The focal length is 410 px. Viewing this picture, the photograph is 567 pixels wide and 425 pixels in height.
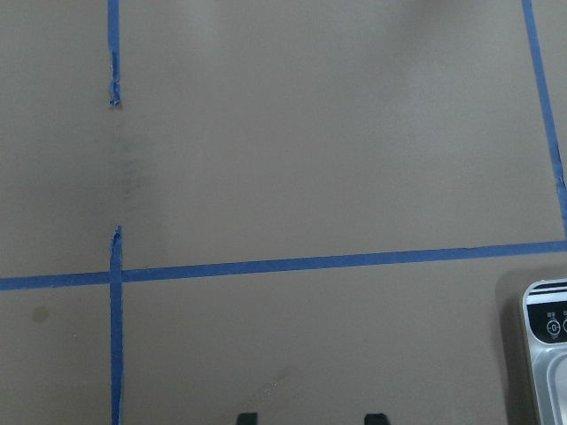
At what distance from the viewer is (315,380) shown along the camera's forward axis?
341 mm

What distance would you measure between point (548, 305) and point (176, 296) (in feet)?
1.016

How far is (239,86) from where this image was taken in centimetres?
37.3

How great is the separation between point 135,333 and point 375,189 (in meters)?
0.238

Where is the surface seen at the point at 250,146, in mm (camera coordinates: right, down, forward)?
(-30, -61, 366)

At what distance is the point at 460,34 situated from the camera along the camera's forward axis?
0.397 m

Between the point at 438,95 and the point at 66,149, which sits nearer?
the point at 66,149

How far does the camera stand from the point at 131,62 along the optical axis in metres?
0.369

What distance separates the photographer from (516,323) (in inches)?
14.14

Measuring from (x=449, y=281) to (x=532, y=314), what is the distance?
0.227 feet

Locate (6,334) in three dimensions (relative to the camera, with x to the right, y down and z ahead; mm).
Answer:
(-223, 96, 329)

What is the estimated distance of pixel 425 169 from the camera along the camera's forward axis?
1.228 ft

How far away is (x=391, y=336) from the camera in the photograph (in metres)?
0.350

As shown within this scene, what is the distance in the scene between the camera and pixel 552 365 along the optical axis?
32.0 cm

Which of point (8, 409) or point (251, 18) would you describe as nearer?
point (8, 409)

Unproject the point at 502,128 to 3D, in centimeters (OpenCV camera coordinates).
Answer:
(20.5, -8.1, 38.5)

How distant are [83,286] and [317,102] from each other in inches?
10.10

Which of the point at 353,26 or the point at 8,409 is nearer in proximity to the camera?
the point at 8,409

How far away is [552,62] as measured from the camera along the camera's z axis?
0.398 metres

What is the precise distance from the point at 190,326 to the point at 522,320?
0.902 feet

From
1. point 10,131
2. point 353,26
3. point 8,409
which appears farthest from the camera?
point 353,26

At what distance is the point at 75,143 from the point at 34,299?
0.134 m

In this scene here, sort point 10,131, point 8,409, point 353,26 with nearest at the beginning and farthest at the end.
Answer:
1. point 8,409
2. point 10,131
3. point 353,26
